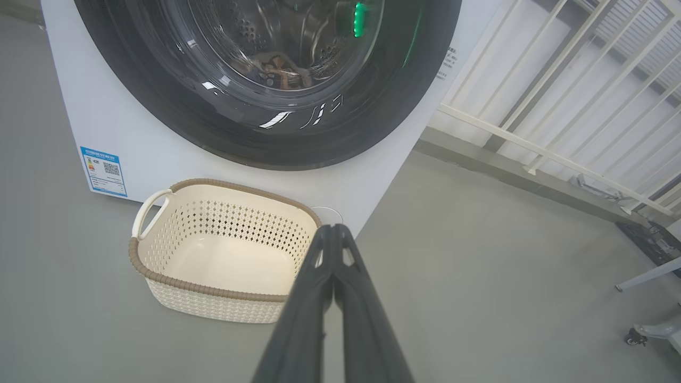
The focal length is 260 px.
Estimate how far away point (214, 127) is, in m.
0.39
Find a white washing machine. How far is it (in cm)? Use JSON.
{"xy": [268, 94], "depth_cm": 42.5}
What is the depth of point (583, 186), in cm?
167.7
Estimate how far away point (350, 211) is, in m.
0.57
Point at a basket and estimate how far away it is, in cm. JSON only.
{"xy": [218, 250], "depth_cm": 52.7}
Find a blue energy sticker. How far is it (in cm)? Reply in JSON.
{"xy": [102, 164], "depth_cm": 44.8}
